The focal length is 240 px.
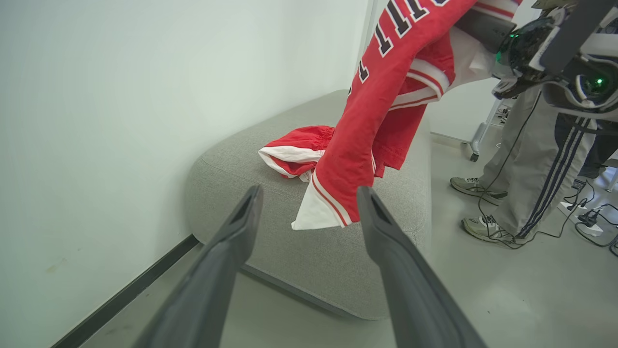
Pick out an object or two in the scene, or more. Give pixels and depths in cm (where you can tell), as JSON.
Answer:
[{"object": "jersey", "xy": [382, 110]}, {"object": "shorts", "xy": [294, 154], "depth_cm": 45.1}]

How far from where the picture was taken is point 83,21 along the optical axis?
31.2 cm

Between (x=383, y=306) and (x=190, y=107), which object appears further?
(x=190, y=107)

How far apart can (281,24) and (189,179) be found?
0.60m

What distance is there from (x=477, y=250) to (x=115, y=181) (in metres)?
1.15

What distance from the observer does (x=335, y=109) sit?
0.99 metres

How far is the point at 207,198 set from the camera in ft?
1.71

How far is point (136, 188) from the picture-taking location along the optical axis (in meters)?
0.49

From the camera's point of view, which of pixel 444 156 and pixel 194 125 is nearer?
pixel 194 125

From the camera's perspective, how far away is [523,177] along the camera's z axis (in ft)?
2.66

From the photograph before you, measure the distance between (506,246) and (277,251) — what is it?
3.171 ft

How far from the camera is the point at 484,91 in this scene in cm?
164.7

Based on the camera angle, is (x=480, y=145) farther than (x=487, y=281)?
Yes

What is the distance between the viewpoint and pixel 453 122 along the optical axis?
182.1cm

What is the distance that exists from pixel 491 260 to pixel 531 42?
89.8 cm

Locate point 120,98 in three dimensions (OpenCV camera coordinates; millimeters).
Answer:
(-345, -157, 399)

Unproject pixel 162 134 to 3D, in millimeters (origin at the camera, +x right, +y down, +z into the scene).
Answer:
(-331, -113, 504)

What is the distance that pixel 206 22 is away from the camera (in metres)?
0.51
